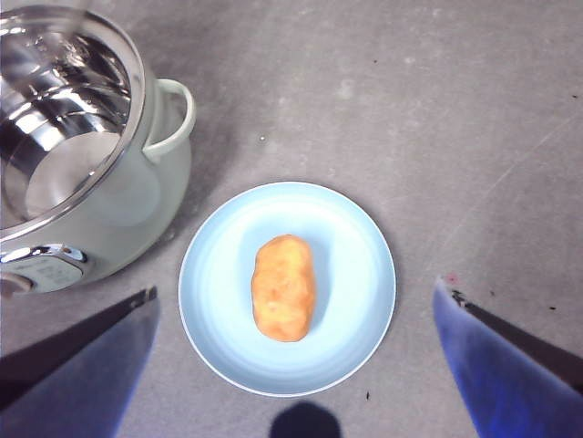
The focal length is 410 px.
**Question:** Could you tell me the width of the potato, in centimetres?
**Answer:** Approx. 5.4 centimetres

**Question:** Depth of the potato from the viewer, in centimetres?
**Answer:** Approx. 34.3 centimetres

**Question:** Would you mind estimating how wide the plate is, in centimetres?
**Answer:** Approx. 19.9 centimetres

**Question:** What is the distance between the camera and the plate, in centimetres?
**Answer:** Approx. 39.5 centimetres

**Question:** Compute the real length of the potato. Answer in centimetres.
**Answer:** Approx. 9.1 centimetres

